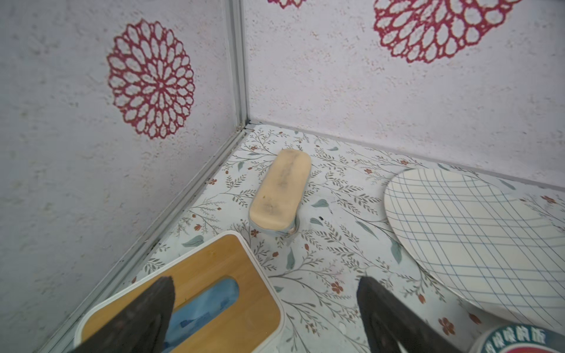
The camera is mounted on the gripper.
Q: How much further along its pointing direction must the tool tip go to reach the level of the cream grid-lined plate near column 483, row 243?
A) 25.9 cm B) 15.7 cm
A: B
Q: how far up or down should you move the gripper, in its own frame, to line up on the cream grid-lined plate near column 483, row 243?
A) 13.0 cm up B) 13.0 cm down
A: B
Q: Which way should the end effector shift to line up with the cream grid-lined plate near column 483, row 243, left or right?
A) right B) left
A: A
